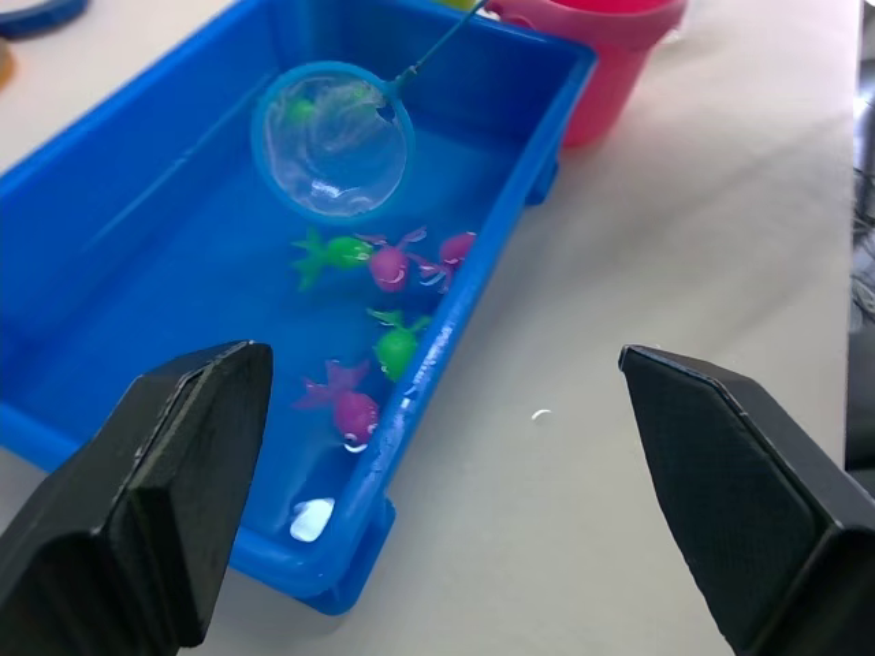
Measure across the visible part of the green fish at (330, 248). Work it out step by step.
Actual size ≈ 3.1 cm
Edges: (292, 264), (356, 238)
Size in the image = √((356 - 292)² + (264 - 238)²) = 69 px
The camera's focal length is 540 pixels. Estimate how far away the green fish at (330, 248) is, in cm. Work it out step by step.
Distance from the camera = focal length · actual size / size in the image = 540 · 3.1 / 69 = 24.3 cm
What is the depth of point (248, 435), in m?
0.084
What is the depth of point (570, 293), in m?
0.258
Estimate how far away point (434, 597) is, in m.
0.183
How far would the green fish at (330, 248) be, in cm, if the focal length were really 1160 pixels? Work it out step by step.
Distance from the camera = focal length · actual size / size in the image = 1160 · 3.1 / 69 = 52.1 cm
